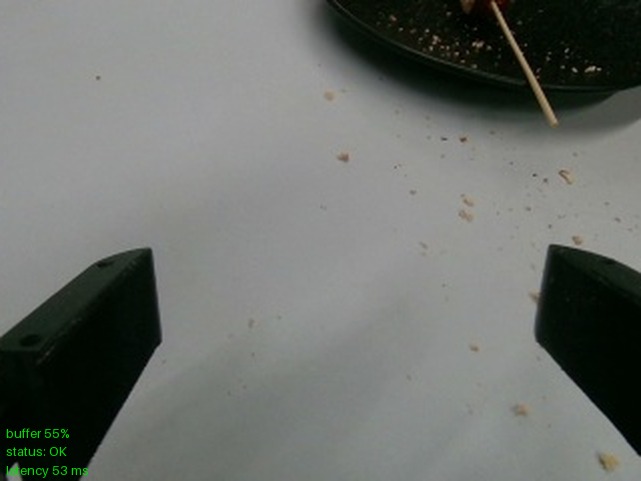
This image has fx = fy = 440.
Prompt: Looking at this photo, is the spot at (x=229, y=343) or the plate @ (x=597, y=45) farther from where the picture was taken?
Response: the plate @ (x=597, y=45)

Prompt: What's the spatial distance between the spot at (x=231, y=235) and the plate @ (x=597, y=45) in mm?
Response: roughly 231 mm

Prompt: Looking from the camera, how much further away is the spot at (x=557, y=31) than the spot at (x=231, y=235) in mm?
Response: roughly 100 mm

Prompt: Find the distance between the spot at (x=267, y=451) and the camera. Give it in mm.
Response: roughly 114 mm

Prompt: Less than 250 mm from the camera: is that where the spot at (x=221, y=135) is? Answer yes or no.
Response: yes

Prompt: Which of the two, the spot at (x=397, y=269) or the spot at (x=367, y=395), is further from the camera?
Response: the spot at (x=397, y=269)

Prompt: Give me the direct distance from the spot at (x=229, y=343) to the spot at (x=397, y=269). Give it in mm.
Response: roughly 63 mm

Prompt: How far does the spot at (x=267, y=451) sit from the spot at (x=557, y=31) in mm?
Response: roughly 270 mm

